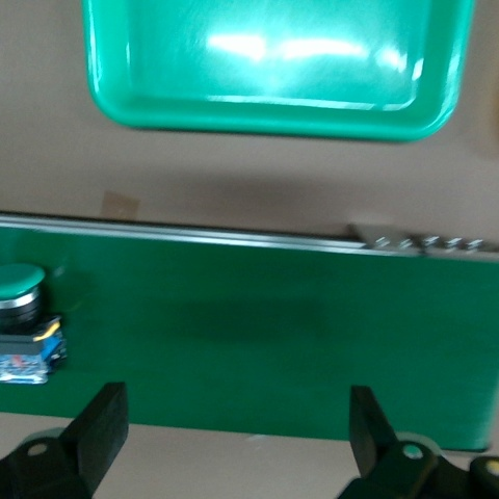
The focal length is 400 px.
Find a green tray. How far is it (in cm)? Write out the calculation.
Location: (330, 68)
Edges: (87, 70), (462, 70)
Apparent span = 462 - 87 = 375 px
True span ~ 25.3 cm
Depth = focal length * true span / apparent span = 400 * 25.3 / 375 = 27.0 cm
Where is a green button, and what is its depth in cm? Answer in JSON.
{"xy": [8, 281], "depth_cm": 25.2}
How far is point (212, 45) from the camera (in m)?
0.287
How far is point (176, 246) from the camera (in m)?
0.258
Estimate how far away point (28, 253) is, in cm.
26.4
